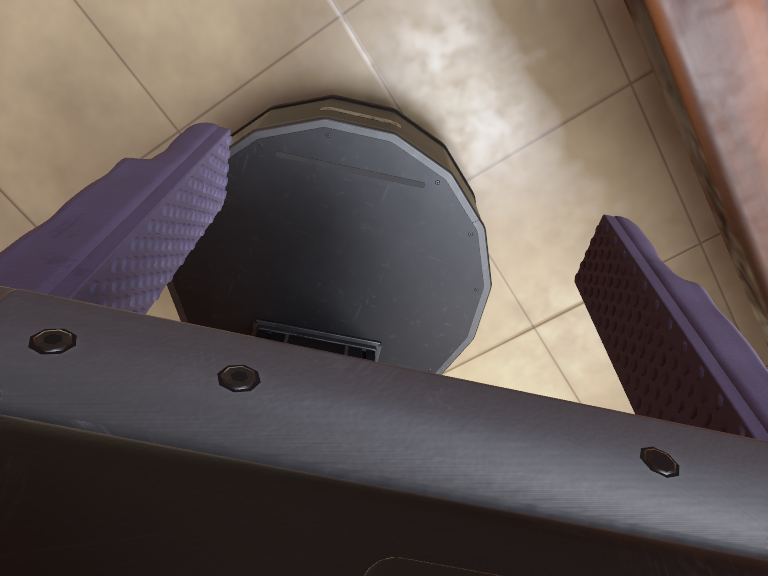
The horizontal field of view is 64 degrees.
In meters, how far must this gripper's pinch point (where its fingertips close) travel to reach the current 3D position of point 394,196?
0.853

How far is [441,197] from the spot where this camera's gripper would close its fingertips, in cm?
85.7

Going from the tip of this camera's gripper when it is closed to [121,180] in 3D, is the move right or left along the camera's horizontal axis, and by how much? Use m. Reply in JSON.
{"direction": "left", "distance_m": 0.064}

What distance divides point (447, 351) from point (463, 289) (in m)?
0.136

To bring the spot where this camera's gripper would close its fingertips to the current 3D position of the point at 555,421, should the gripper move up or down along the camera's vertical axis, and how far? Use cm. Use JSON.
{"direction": "down", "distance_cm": 4.0}

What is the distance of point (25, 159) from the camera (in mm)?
1258

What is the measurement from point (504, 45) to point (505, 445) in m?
1.197

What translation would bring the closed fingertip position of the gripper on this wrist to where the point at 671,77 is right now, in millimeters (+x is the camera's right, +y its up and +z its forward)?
(199, 128, 256)

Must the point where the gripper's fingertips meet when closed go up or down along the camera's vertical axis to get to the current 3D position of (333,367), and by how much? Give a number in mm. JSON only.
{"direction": "down", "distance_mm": 34}

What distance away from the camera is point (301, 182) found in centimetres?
101.6

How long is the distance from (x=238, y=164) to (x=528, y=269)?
2.258 ft

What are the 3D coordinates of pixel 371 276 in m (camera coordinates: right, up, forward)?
(-0.022, 0.021, 1.097)

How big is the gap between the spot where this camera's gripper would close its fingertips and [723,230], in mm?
441

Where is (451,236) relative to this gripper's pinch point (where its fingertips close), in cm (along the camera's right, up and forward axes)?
(10.9, 6.5, 87.6)

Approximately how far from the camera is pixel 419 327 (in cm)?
114.6

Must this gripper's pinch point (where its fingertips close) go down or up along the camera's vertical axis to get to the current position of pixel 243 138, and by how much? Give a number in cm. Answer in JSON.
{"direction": "up", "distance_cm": 21.7}

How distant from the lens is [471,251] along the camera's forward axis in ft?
3.519

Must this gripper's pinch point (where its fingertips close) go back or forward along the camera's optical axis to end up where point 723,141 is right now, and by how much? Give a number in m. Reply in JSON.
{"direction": "forward", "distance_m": 0.265}

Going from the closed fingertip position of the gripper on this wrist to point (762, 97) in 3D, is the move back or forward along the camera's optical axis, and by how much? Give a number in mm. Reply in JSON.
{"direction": "forward", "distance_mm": 250}

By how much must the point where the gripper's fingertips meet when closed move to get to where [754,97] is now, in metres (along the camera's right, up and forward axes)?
(0.255, 0.112, 0.251)
